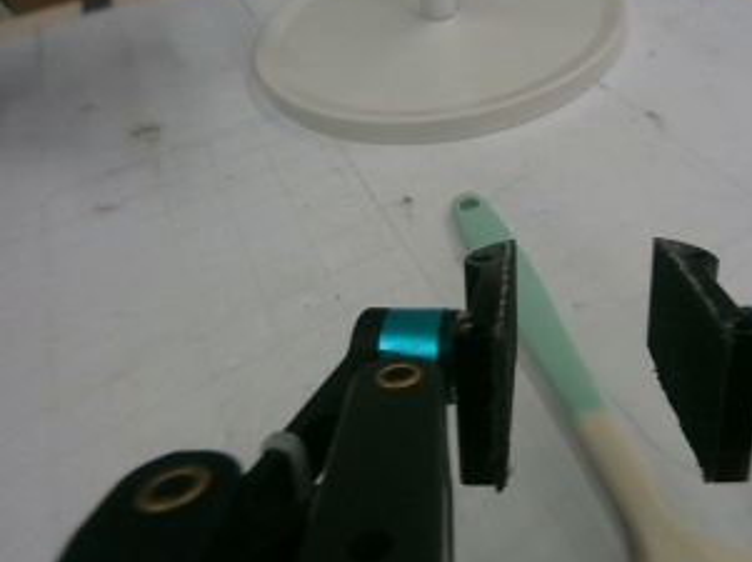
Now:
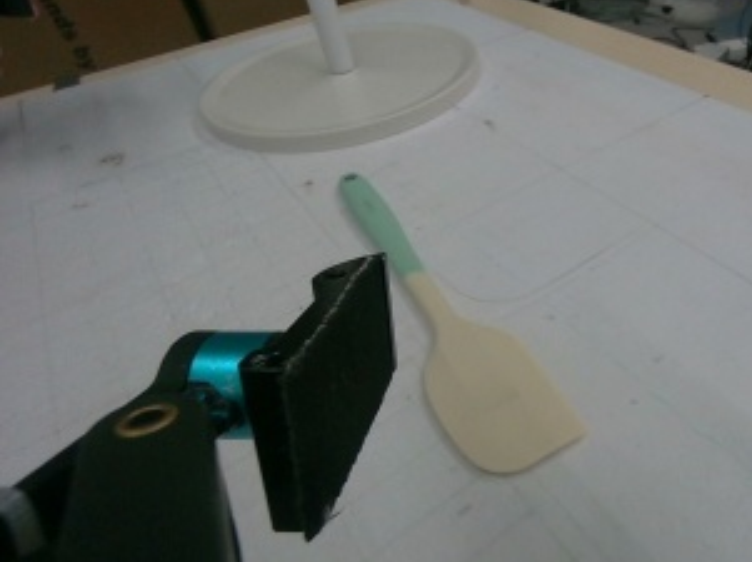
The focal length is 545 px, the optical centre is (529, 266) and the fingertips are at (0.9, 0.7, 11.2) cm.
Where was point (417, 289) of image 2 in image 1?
[595, 439]
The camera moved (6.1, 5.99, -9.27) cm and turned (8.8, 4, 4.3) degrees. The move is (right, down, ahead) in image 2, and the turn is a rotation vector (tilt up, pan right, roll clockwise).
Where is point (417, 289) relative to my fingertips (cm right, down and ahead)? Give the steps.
In image 1: (595, 439)
Lens distortion: small
Corrected for the turn = (595, 439) rotated by (-8.8, -4, -4.3) degrees = (576, 531)
Parallax in y = 531 - 289 = 242 px
Pixels from centre = 531 - 266 = 265 px
Depth = (focal length × move down - pixels from centre × move ahead) / parallax = (545 × 5.99 - 265 × (-9.27)) / 242 = (3264.55 - (-2456.55)) / 242 = 5721.1 / 242 = 23.6 cm
Right of the camera = (x - centre x) × depth / focal length = (417 - 529) × 23.6 / 545 = -4.8 cm
Down from the camera = (y - centre y) × depth / focal length = (289 - 266) × 23.6 / 545 = 1.0 cm
Offset = (right, down, depth) - fingertips = (-4.8, 1.0, 23.6) - (0.9, 0.7, 11.2) = (-5.7, 0.3, 12.4) cm
Between the fingers? no
